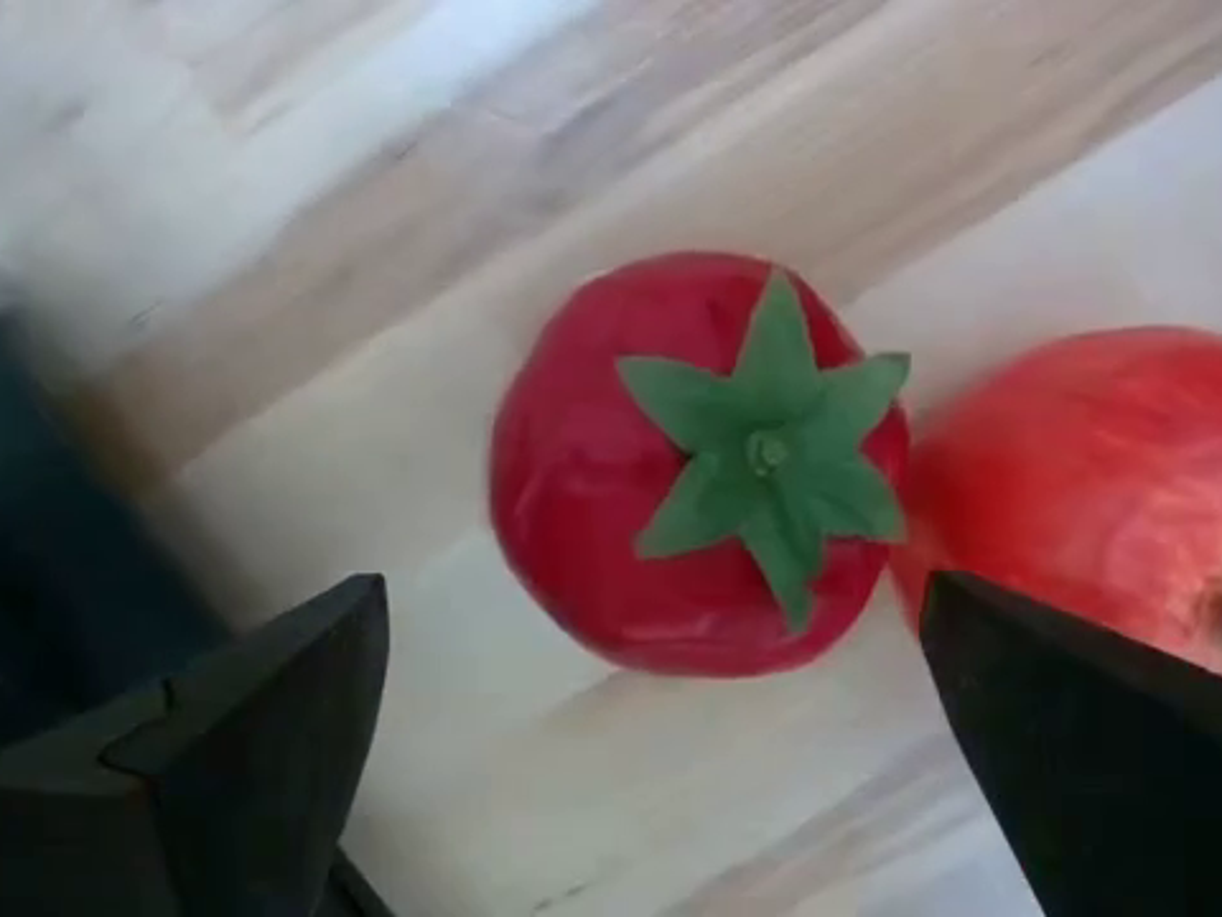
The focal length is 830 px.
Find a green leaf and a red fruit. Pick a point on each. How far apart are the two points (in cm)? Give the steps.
Green leaf: pixel (716, 492), depth: about 11.4 cm
Red fruit: pixel (1146, 480), depth: about 11.6 cm
Gap across the image: about 6.2 cm
Depth gap = 11.6 - 11.4 = 0.2 cm
Straight-line distance = sqrt(gap across the image^2 + depth gap^2) = sqrt(6.2^2 + 0.2^2) = 6.2 cm
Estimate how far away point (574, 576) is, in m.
0.12
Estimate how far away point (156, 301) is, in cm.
16.3
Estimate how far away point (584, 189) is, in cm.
15.8
